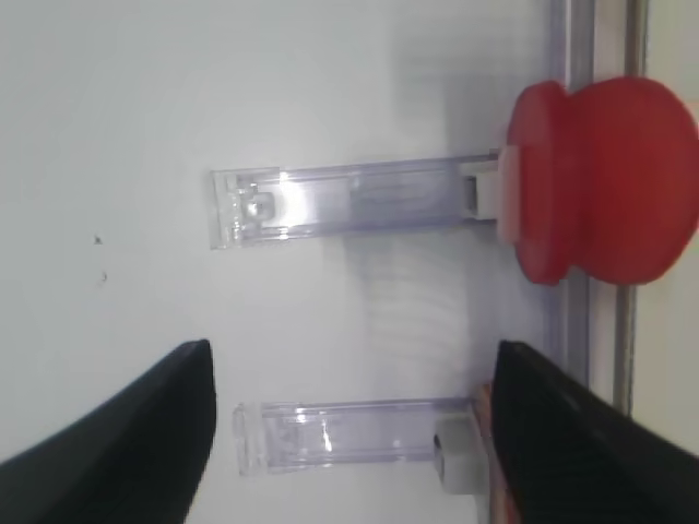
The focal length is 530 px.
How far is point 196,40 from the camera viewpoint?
10.18 inches

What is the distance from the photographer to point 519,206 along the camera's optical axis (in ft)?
0.702

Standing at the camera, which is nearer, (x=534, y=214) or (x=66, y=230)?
(x=534, y=214)

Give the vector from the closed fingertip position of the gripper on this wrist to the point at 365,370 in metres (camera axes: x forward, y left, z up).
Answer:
(0.165, -0.007, -0.043)

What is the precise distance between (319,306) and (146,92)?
0.137 m

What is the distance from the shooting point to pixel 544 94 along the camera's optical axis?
0.194 metres

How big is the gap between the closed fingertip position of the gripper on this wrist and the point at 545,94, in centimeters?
12.8

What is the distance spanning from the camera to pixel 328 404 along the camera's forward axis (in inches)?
11.45

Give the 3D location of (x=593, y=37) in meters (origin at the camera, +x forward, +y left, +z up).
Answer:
(0.248, -0.112, 0.092)

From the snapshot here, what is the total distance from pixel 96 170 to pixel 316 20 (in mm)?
134

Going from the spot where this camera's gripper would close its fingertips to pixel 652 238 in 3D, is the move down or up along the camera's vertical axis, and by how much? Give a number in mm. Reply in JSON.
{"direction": "up", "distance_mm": 28}

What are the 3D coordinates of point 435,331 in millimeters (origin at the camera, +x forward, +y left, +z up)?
(280, -44, -49)

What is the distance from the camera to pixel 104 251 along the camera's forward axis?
0.282m

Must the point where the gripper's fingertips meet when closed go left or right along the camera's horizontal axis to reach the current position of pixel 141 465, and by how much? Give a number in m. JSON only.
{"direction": "left", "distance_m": 0.033}

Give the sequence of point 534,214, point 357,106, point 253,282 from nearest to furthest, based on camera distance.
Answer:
point 534,214, point 357,106, point 253,282

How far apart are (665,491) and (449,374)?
0.736 ft

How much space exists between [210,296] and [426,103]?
14.9 cm

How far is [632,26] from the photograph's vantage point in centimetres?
24.6

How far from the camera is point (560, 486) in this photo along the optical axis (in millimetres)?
87

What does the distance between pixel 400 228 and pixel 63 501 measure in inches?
8.65

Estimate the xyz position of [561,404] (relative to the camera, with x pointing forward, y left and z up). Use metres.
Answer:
(0.088, -0.035, -0.027)

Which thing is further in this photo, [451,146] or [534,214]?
[451,146]

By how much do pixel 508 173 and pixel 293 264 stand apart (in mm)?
119

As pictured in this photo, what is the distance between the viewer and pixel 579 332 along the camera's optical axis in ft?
0.903

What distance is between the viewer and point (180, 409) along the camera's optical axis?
9.8cm

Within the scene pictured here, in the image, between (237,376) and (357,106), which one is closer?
(357,106)

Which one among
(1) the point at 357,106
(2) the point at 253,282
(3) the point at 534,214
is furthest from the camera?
(2) the point at 253,282
